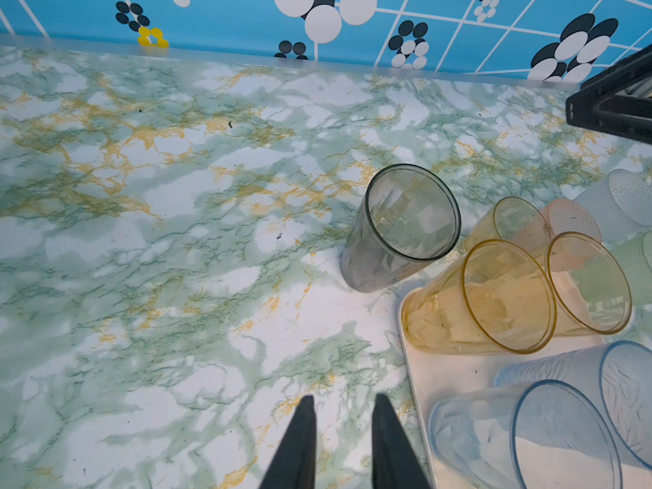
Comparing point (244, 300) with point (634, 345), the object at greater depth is point (244, 300).
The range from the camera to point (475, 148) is 0.495m.
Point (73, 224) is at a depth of 0.342m.
